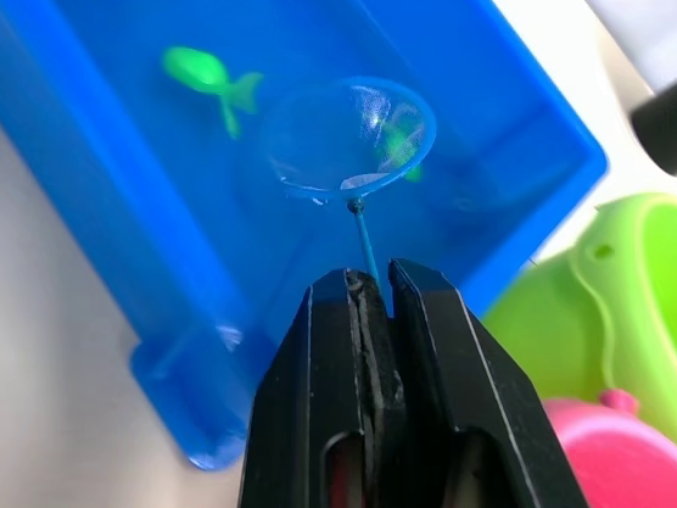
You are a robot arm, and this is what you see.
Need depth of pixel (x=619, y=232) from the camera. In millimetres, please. 172 mm
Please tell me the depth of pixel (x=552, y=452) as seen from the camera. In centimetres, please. 5.6 cm
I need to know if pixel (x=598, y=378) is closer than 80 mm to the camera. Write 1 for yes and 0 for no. 0
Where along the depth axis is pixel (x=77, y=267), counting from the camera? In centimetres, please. 15.2 cm
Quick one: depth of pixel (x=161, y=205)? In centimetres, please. 10.6 cm
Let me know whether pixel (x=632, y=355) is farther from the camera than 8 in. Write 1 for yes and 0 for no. 0
